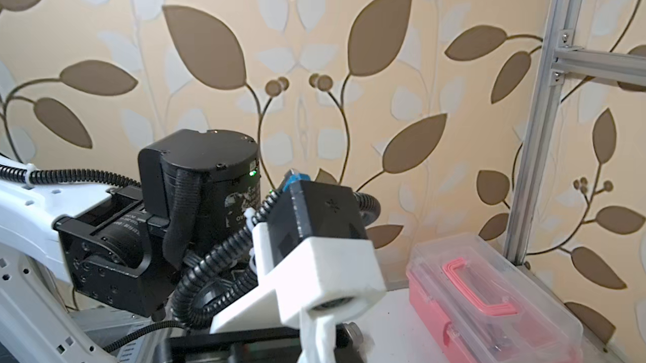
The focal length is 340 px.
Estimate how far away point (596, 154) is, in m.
0.567
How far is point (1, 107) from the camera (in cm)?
56.0
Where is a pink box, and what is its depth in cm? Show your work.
Pixel: (496, 320)
Opposite edges: (442, 351), (539, 286)
Apparent size = √((539 - 442)² + (351 - 286)²) = 117 px
Physical size ≈ 17.8 cm
Depth = focal length × physical size / apparent size = 340 × 17.8 / 117 = 51.7 cm
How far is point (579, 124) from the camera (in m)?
0.597
